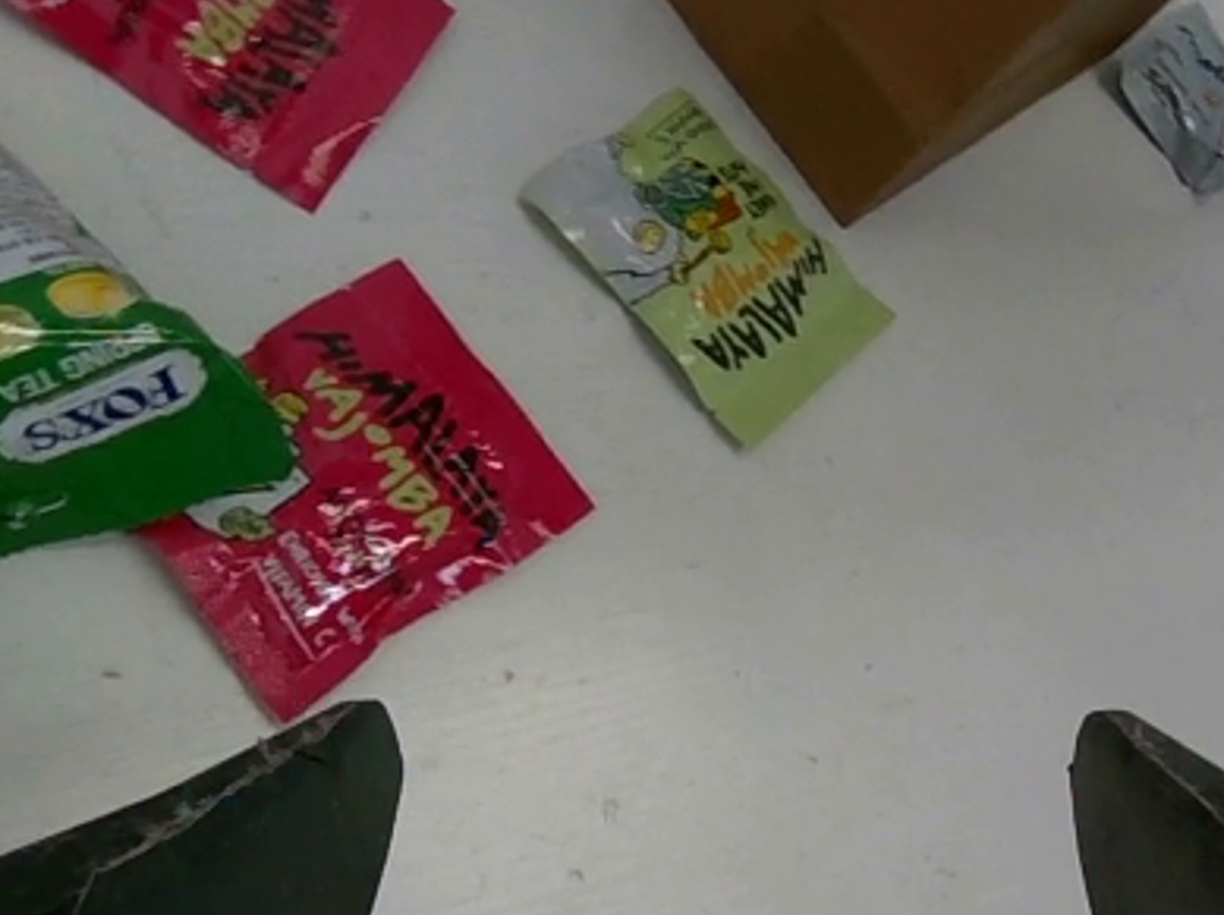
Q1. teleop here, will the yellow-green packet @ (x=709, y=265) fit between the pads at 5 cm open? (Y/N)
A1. N

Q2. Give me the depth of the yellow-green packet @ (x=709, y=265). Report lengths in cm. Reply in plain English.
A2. Roughly 39.0 cm from the viewpoint.

